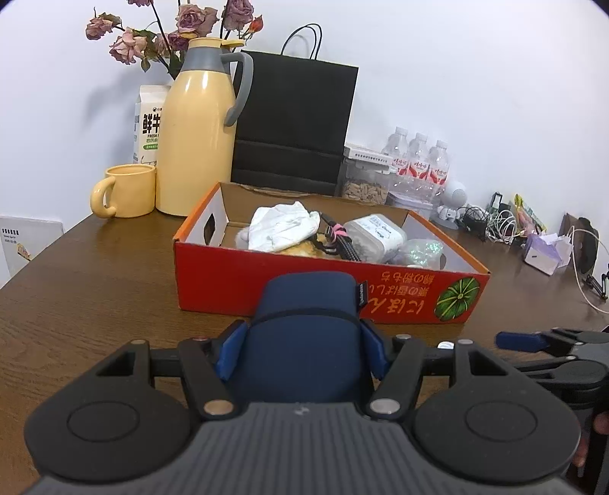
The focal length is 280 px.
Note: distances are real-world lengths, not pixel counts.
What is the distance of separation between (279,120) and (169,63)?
27.3 cm

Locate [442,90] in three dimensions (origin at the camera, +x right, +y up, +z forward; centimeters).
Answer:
(38.3, 45.1, 61.7)

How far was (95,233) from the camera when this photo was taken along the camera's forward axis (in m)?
0.346

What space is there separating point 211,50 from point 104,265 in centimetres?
36.5

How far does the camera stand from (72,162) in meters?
0.594

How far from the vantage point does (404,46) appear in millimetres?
559

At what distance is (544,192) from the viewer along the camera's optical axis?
77.0 centimetres

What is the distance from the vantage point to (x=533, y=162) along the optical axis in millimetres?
719

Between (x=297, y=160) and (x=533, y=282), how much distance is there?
0.589 meters

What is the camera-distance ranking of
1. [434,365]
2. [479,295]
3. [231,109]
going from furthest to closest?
[231,109] → [479,295] → [434,365]

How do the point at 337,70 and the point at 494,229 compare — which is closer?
the point at 337,70

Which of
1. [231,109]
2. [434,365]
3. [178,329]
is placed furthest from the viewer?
[231,109]

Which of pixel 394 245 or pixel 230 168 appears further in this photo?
pixel 230 168

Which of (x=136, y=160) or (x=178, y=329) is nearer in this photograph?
(x=178, y=329)

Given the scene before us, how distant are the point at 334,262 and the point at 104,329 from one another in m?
0.212

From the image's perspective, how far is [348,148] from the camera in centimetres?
53.5

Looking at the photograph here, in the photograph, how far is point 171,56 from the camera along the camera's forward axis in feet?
1.419

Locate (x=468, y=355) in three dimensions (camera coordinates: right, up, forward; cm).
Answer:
(5.7, -3.5, 8.2)

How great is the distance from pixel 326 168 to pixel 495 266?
42.4 centimetres

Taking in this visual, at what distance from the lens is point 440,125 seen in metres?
0.663

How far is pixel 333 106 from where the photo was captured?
0.526 meters

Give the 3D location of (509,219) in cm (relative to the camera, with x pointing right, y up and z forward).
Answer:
(62.9, 10.6, 69.8)

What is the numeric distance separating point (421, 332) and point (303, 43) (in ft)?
2.166
